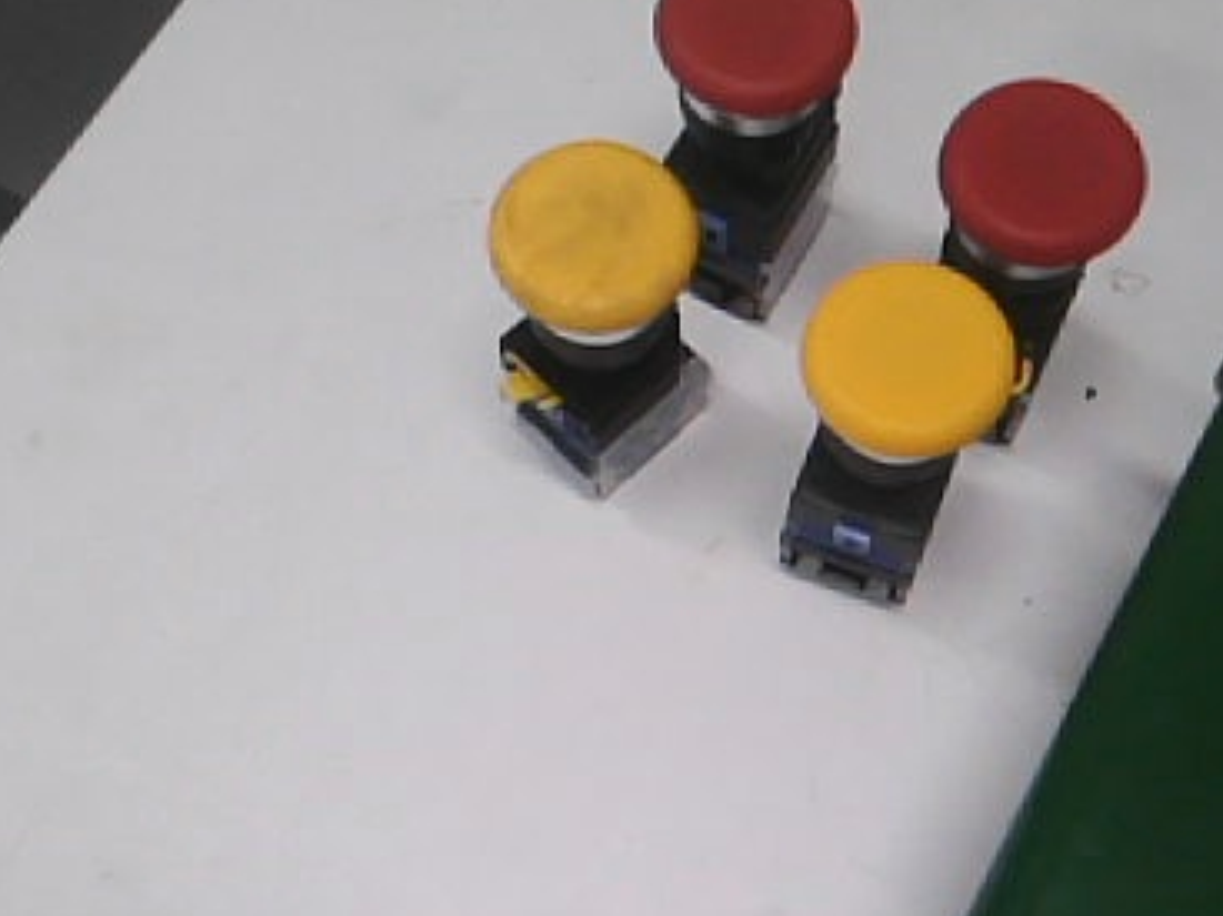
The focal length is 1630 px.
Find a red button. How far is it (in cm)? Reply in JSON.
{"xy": [1041, 161], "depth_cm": 30.2}
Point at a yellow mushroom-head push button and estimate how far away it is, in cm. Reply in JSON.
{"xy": [588, 224], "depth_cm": 29.7}
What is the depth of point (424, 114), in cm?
39.0
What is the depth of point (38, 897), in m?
0.331
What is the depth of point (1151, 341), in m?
0.376
